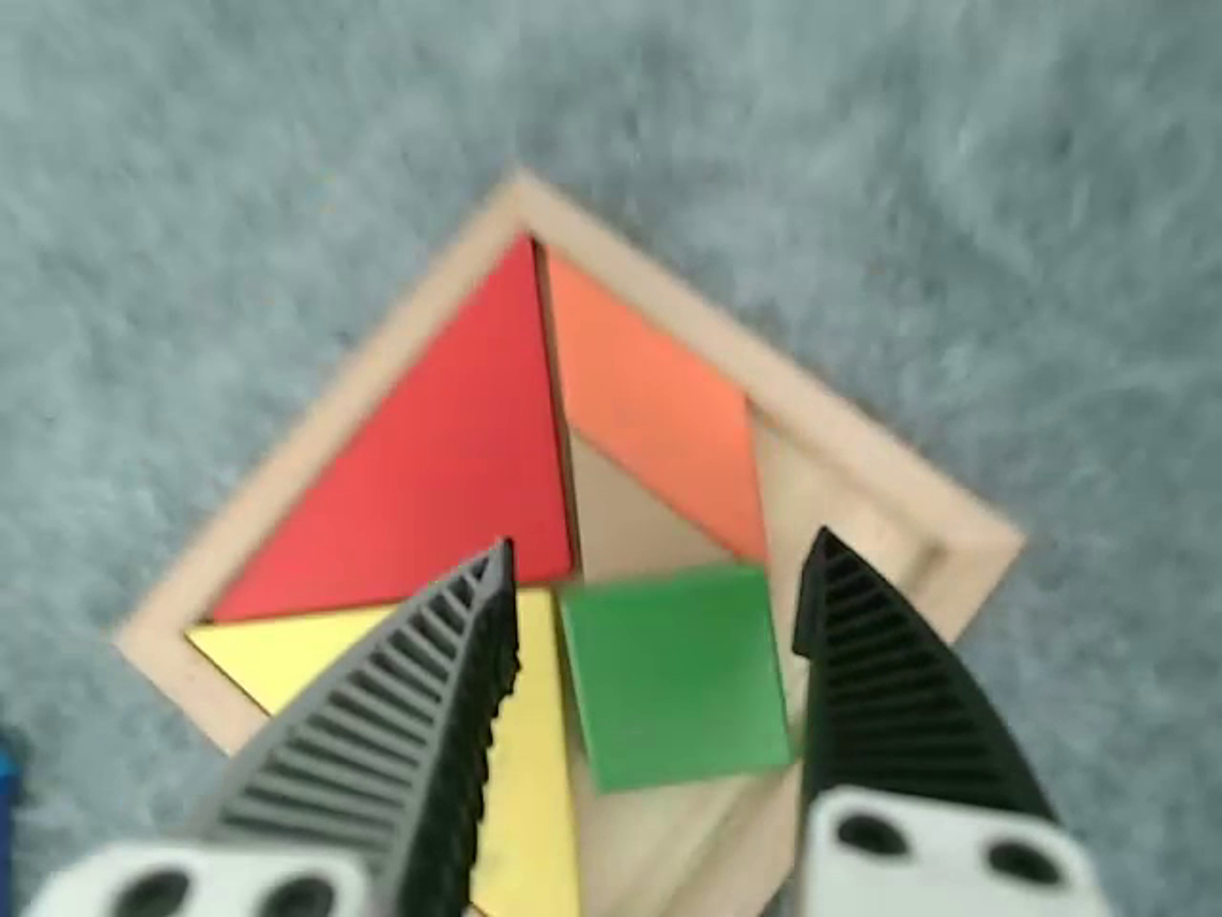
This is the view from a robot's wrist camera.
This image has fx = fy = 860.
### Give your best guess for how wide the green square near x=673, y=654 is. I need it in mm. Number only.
35

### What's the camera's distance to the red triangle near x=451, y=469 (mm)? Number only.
166

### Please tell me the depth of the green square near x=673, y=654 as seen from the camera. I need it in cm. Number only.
15.1

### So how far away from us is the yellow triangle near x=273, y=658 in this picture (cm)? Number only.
16.1

